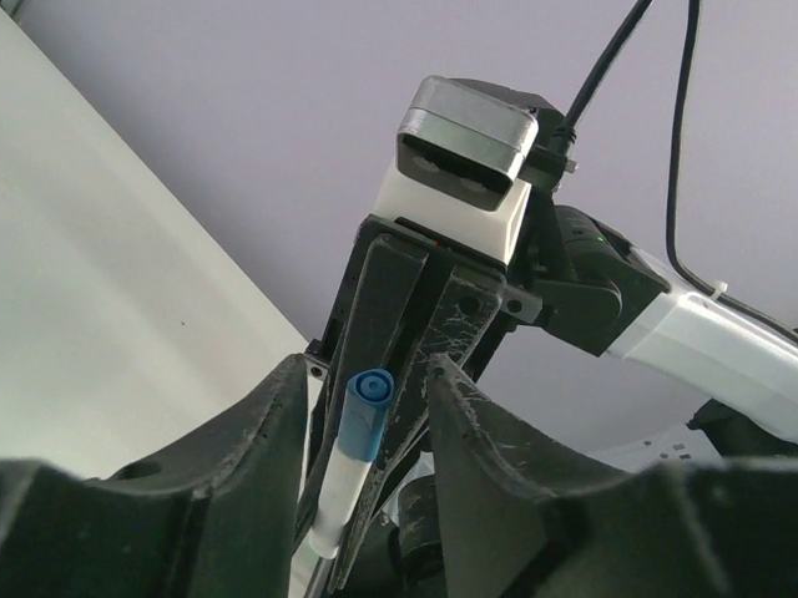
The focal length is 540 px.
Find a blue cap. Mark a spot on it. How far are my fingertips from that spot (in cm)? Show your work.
Where the fingertips would meet: at (367, 364), depth ≈ 14.9 cm
Blue cap: at (372, 386), depth ≈ 14.0 cm
Forward = object depth - fingertip depth = 14.0 - 14.9 = -0.9 cm
Right of the fingertips ≈ 0.1 cm
Down from the fingertips ≈ 0.5 cm
Distance = √(forward² + right² + down²) = √((-0.9)² + 0.1² + 0.5²) = 1.0 cm
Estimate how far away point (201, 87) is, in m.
0.684
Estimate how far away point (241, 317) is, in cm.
63.7
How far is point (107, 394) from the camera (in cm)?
43.0
